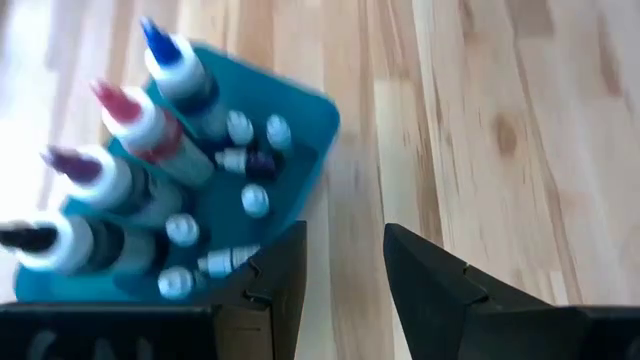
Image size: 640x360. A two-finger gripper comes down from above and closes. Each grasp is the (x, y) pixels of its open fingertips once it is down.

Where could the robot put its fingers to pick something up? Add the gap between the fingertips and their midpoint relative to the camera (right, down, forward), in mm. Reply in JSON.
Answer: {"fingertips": [[241, 227], [282, 191]], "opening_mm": 40, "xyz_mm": [-45, 20, 242]}

